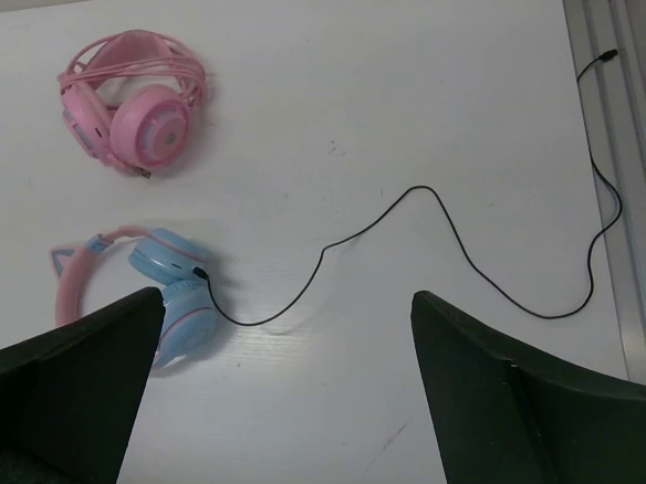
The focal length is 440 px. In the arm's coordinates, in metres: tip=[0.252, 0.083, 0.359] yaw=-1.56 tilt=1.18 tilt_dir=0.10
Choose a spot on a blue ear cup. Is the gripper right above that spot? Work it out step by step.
Blue ear cup: pixel (157, 262)
Where the gripper would land: (361, 353)
Error right in the picture ≈ -0.208 m
Error up in the picture ≈ 0.090 m
Picture right, in the arm's axes = (cos(yaw), sin(yaw)) = (cos(-1.56), sin(-1.56)) = (0.011, -1.000)
Picture up, in the arm's axes = (-sin(yaw), cos(yaw)) = (1.000, 0.011)
Move = error right × picture right + error up × picture up = -0.208 × (0.011, -1.000) + 0.090 × (1.000, 0.011) = (0.088, 0.209) m
Target = tip + move = (0.252, 0.083) + (0.088, 0.209) = (0.340, 0.292) m
Length of the move = √(0.088² + 0.209²) = 0.227 m
Lined up (within 0.02 m)? 0.227 ≥ 0.02, so no
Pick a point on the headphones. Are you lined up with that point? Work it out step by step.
Headphones: pixel (138, 135)
Where the gripper would land: (361, 353)
Error right in the picture ≈ -0.240 m
Error up in the picture ≈ 0.240 m
Picture right, in the arm's axes = (cos(yaw), sin(yaw)) = (cos(-1.56), sin(-1.56)) = (0.011, -1.000)
Picture up, in the arm's axes = (-sin(yaw), cos(yaw)) = (1.000, 0.011)
Move = error right × picture right + error up × picture up = -0.240 × (0.011, -1.000) + 0.240 × (1.000, 0.011) = (0.237, 0.243) m
Target = tip + move = (0.252, 0.083) + (0.237, 0.243) = (0.489, 0.326) m
Length of the move = √(0.237² + 0.243²) = 0.339 m
Lined up (within 0.02 m)? 0.339 ≥ 0.02, so no
